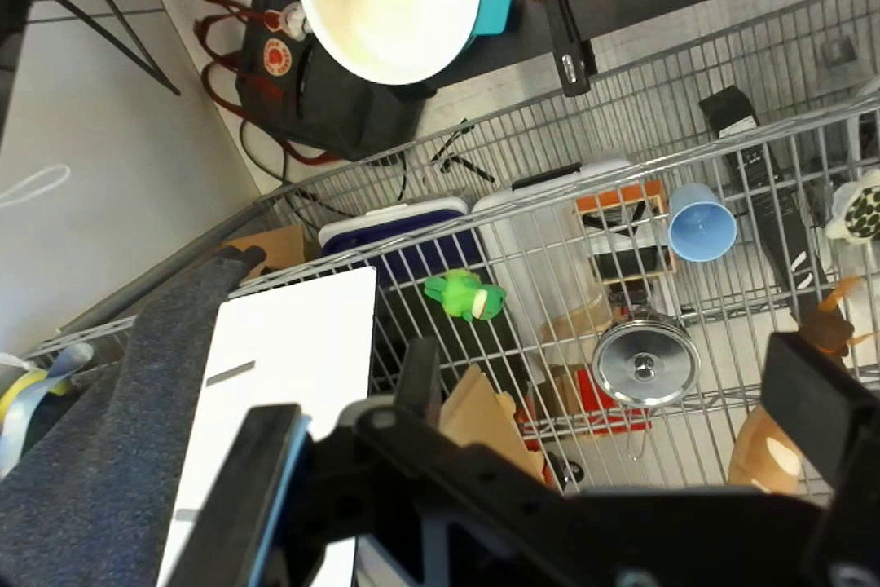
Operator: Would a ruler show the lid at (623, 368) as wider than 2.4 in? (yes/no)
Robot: yes
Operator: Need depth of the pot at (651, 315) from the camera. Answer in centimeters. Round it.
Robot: 57
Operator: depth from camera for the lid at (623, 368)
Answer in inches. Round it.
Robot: 23
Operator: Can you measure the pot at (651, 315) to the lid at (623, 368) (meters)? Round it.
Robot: 0.06
